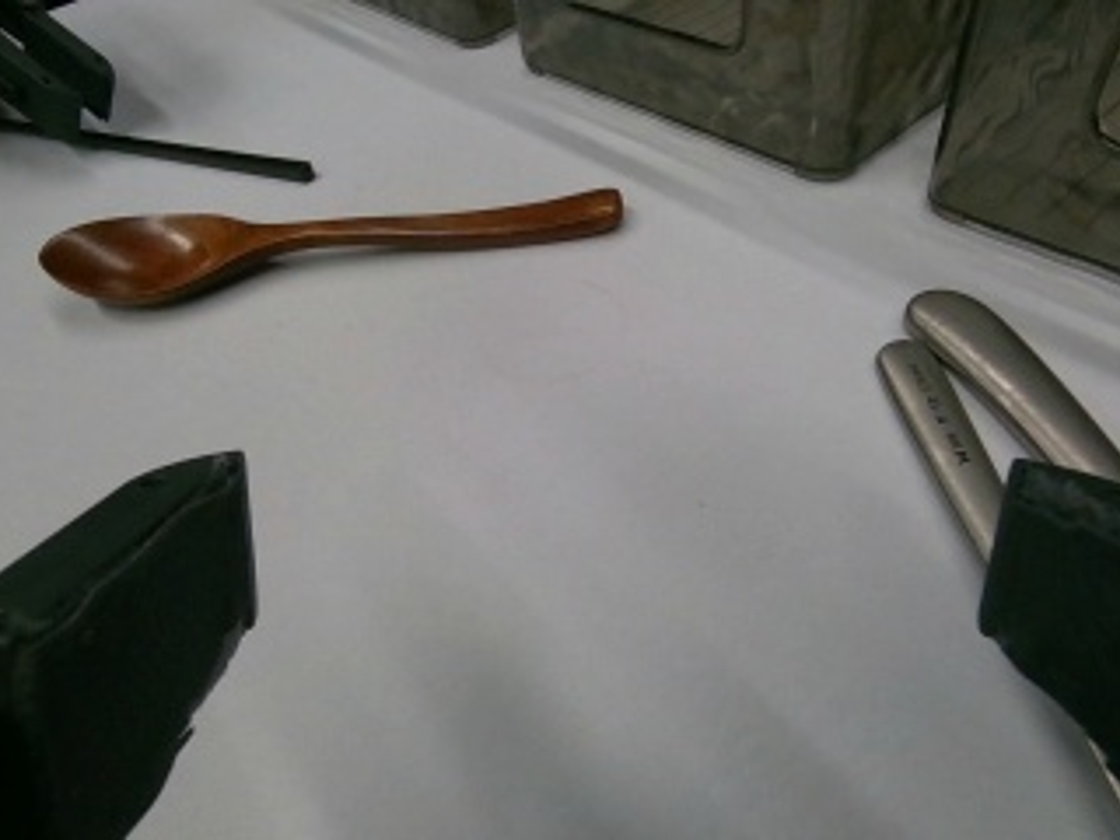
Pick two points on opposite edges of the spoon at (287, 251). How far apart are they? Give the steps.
True size ≈ 17.3 cm
Endpoints: (44, 266), (599, 232)
Size in pixels = sqrt((599 - 44)^2 + (266 - 232)^2) = 556 px
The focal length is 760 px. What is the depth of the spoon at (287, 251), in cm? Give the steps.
Distance = focal length * true size / size in pixels = 760 * 17.3 / 556 = 23.6 cm
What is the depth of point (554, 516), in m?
0.164
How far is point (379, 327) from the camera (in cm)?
21.5
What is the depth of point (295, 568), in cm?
16.7
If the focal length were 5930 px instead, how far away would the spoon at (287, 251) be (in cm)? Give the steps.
Distance = focal length * true size / size in pixels = 5930 * 17.3 / 556 = 184.5 cm
